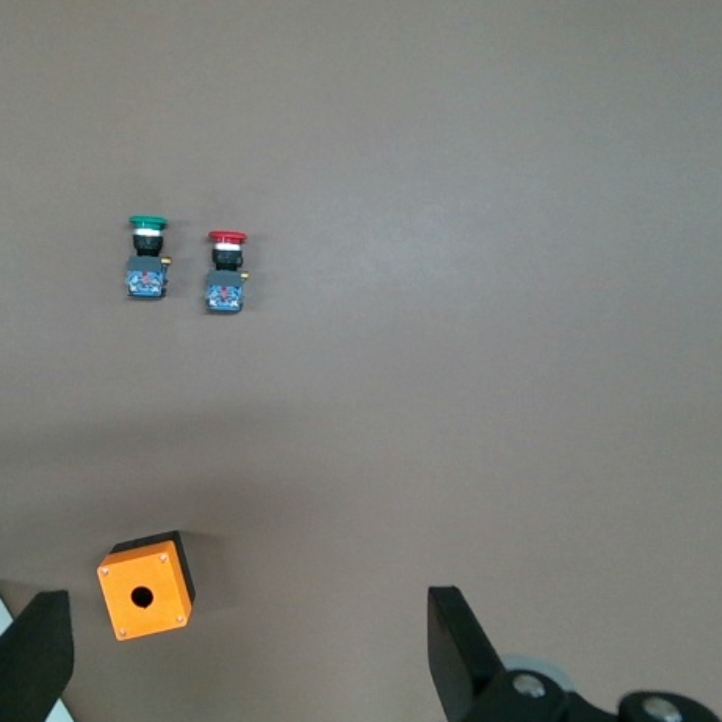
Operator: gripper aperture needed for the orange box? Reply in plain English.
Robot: Maybe 8.1 centimetres.
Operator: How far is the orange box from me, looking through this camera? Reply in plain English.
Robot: About 59.3 centimetres.
